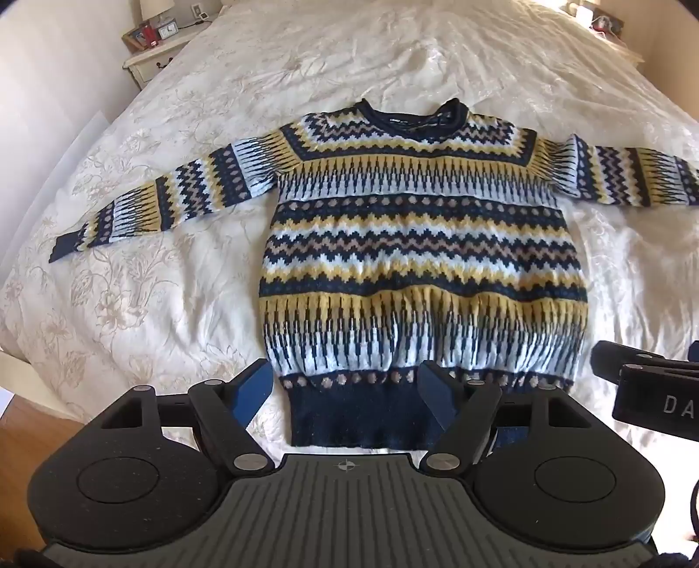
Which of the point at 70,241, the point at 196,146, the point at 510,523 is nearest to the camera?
the point at 510,523

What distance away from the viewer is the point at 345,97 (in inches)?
20.20

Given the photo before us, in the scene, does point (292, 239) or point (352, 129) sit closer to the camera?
point (292, 239)

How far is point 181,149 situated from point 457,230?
0.482 m

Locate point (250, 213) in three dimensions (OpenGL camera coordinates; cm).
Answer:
(-13.0, 10.7, -41.8)

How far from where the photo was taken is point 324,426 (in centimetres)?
31.6

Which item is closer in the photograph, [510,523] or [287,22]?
[510,523]

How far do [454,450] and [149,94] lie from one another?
970mm

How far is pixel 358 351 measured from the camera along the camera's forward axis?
0.320m

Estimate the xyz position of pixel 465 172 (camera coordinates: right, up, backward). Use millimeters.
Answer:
(163, 167, -409)

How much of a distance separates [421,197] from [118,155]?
1.953ft

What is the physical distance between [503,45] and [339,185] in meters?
0.725

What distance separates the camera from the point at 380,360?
12.55 inches

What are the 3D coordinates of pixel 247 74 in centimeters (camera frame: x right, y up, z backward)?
(-23.0, 50.2, -60.2)

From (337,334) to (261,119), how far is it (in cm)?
42.1

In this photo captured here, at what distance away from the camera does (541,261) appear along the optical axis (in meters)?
0.334

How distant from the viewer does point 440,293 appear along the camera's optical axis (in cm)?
32.9

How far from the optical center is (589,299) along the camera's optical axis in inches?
12.15

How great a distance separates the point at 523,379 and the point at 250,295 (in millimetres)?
312

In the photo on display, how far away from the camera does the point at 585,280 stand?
0.317 meters

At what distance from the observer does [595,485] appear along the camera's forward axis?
0.140 ft

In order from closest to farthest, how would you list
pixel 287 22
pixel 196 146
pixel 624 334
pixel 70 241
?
pixel 624 334 → pixel 70 241 → pixel 196 146 → pixel 287 22

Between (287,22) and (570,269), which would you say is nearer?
(570,269)
